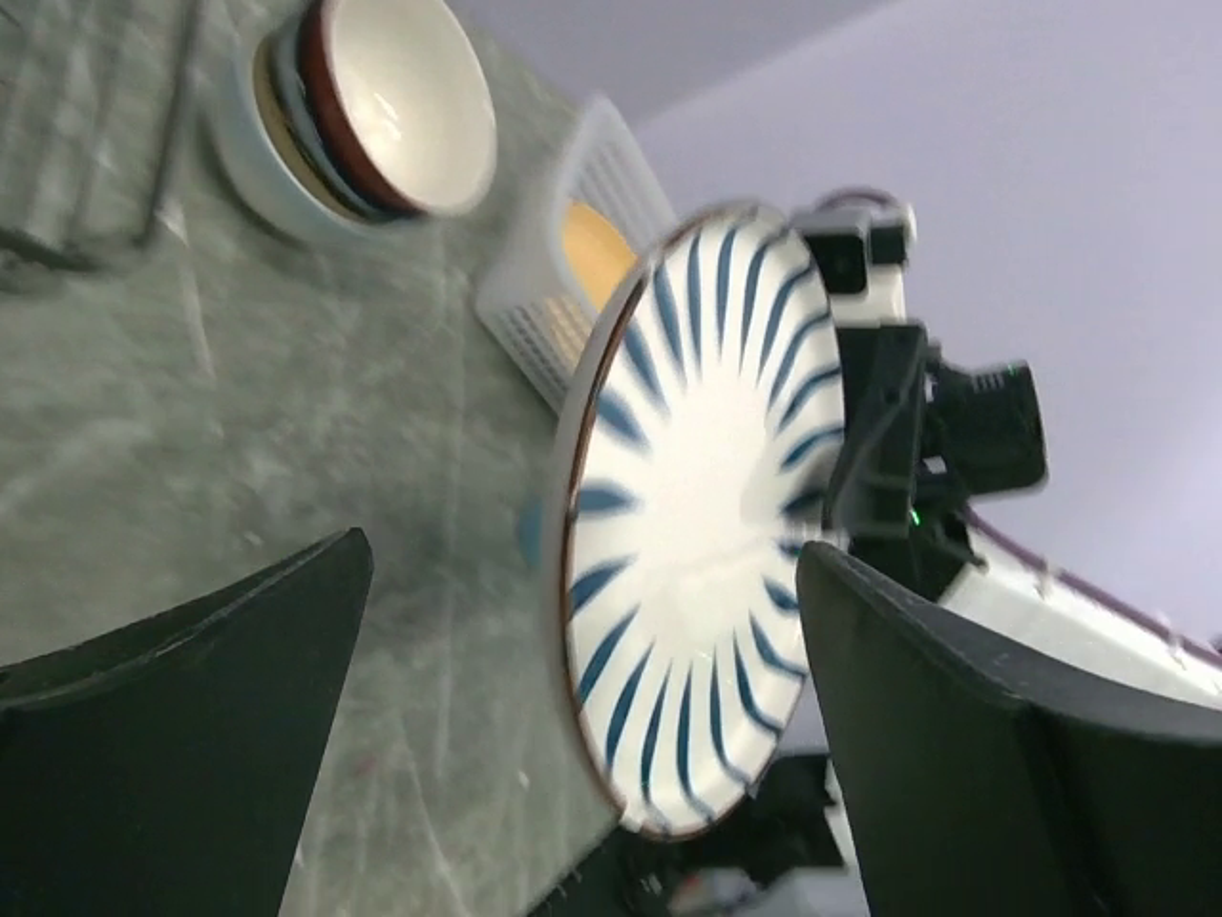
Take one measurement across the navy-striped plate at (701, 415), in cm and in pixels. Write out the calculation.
True size: about 18.9 cm
Opposite edges: (641, 830), (734, 206)
Apparent size = sqrt((734 - 641)^2 + (830 - 206)^2) = 631 px
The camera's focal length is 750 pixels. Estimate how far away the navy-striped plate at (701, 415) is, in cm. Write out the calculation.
Distance = focal length * true size / apparent size = 750 * 18.9 / 631 = 22.5 cm
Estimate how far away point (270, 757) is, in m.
0.11
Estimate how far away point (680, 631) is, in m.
0.24
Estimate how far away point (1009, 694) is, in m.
0.07
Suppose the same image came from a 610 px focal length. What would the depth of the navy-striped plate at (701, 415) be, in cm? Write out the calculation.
Distance = focal length * true size / apparent size = 610 * 18.9 / 631 = 18.3 cm
